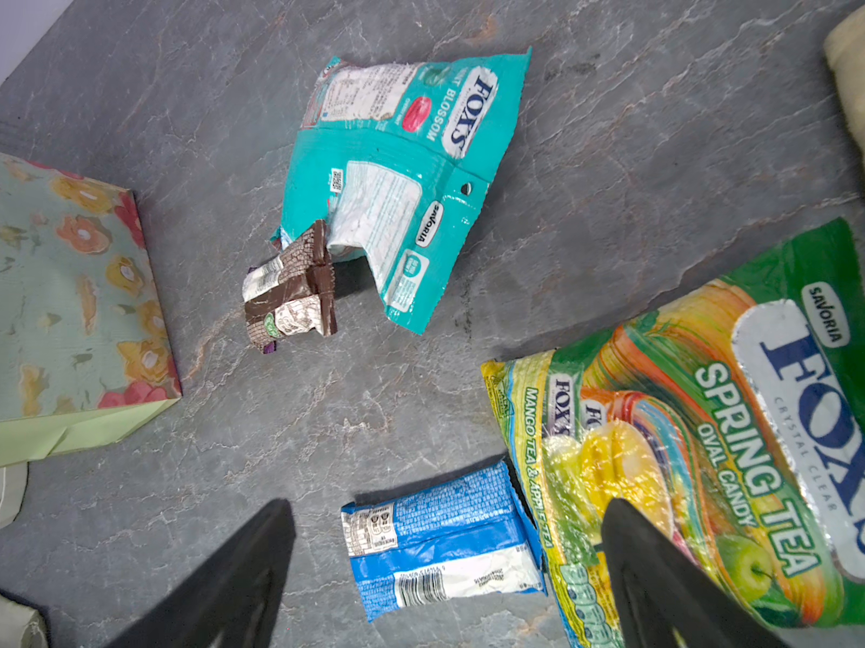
<question>If I want to set a napkin beside the blue packet at column 446, row 543 on the side away from the green packet at column 738, row 412, which side of the blue packet at column 446, row 543 is that in the image, left or right?
1) right
2) left</question>
<answer>2) left</answer>
<question>If the camera moved only as far as the green packet at column 738, row 412 is away, would it still fall short of the blue packet at column 446, row 543?
1) yes
2) no</question>
<answer>1) yes</answer>
<question>Which way would a fan aimed from the teal packet at column 406, row 129 at the green packet at column 738, row 412 push the air, right or left as seen by the camera?
1) left
2) right</question>
<answer>2) right</answer>
<question>Cropping away the lower part of the picture bit by bit, which of the teal packet at column 406, row 129 or the blue packet at column 446, row 543 is the last to remain?
1) the teal packet
2) the blue packet</question>
<answer>1) the teal packet</answer>
<question>After applying np.flipud to the image, which would appear higher, the green packet at column 738, row 412 or the teal packet at column 406, row 129?
1) the green packet
2) the teal packet</question>
<answer>1) the green packet</answer>
<question>Suppose the picture is drawn on a screen starting at its top row. Which shows up first, the green packet at column 738, row 412 or the blue packet at column 446, row 543?
1) the blue packet
2) the green packet</question>
<answer>2) the green packet</answer>
